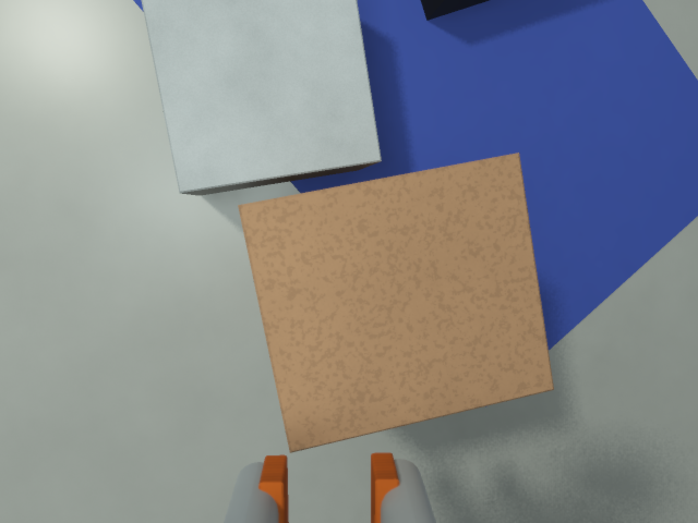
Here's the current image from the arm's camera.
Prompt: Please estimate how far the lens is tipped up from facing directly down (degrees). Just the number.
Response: 10

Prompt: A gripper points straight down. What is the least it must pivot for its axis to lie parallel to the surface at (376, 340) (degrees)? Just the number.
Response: 90

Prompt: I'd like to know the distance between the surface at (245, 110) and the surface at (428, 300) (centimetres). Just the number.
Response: 15.2

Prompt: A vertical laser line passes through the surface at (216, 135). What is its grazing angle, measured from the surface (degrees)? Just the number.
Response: 90

